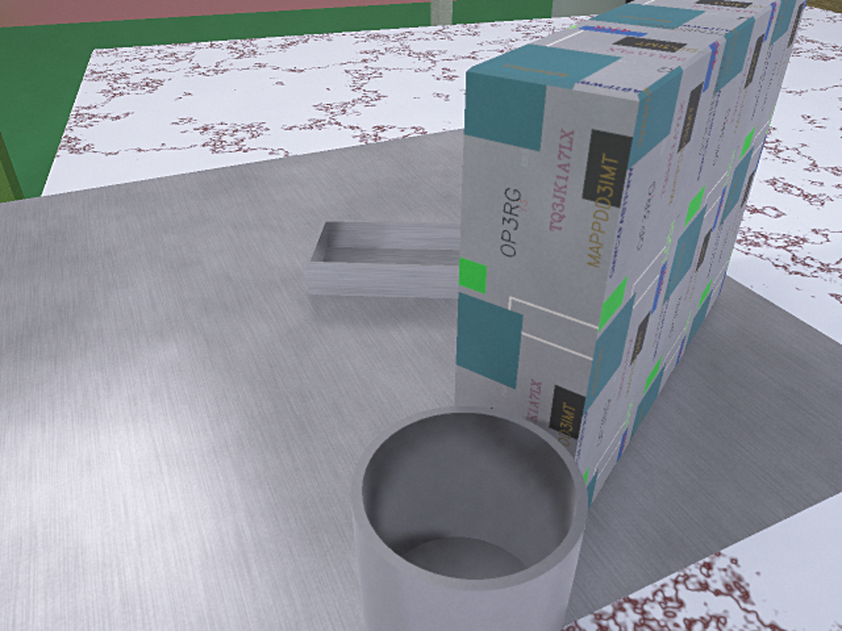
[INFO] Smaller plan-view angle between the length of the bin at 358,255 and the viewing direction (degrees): 87
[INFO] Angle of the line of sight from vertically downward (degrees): 56
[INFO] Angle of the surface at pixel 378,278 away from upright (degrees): 0
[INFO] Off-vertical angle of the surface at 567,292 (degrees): 0
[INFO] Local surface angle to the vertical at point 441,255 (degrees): 88
